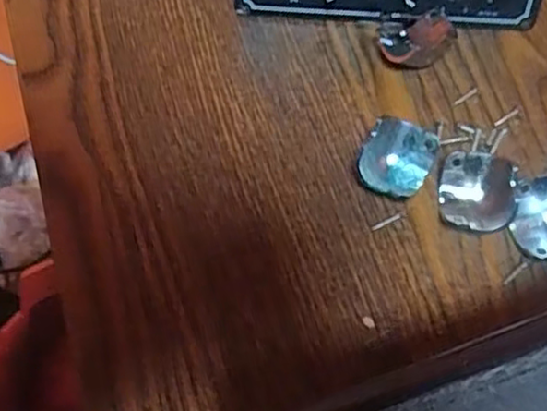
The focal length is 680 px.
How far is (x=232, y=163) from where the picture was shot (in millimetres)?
305

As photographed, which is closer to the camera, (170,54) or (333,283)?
(333,283)

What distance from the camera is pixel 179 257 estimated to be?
11.45 inches

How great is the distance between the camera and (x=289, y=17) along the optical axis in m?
0.34

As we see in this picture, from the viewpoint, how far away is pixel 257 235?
289 mm

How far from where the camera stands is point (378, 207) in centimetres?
29.2

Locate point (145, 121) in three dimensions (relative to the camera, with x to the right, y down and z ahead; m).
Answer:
(-0.059, -0.039, 0.316)

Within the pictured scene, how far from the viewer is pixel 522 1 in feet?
1.05

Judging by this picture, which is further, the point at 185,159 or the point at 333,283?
the point at 185,159

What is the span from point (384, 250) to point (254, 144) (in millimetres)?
76

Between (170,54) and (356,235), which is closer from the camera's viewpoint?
(356,235)

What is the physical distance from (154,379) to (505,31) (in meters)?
0.23

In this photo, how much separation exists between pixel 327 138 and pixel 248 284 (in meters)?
0.08

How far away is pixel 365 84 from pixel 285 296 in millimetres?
112

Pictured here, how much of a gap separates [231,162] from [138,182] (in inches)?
1.66

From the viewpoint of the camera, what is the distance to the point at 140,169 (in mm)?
307

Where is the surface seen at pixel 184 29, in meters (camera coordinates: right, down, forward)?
(-0.044, -0.087, 0.338)

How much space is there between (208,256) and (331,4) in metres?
0.14

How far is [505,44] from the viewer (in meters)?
0.33

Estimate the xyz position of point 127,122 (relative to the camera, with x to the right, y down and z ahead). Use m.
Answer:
(-0.067, -0.038, 0.315)

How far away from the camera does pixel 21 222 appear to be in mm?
802
